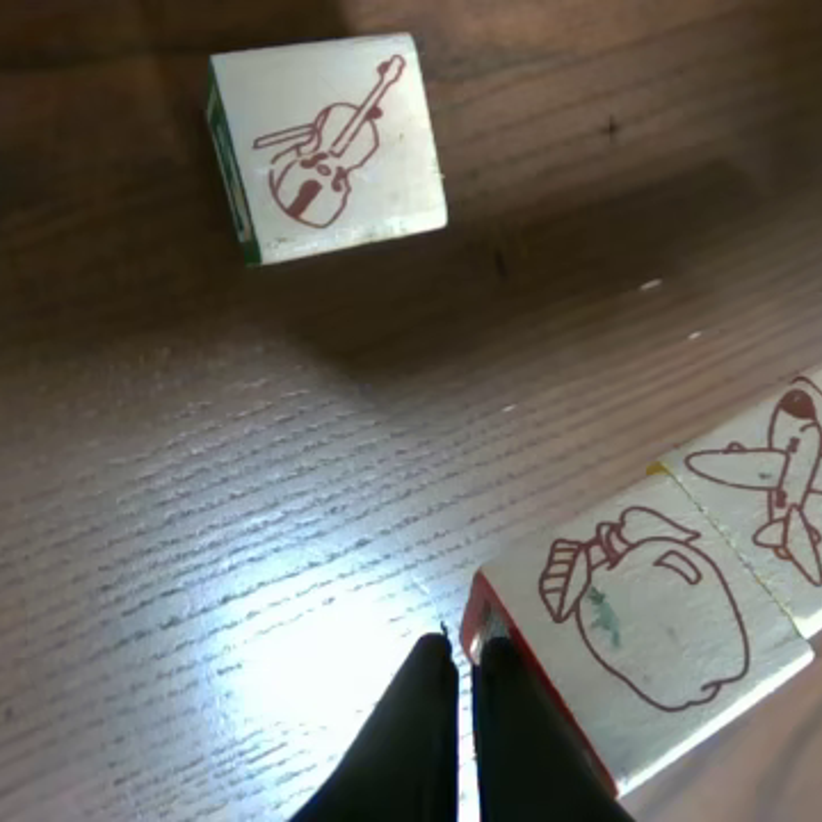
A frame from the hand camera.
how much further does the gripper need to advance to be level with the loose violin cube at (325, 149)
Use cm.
4.5
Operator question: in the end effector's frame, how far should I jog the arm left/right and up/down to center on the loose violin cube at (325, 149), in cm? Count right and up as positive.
(-2.0, 5.9)
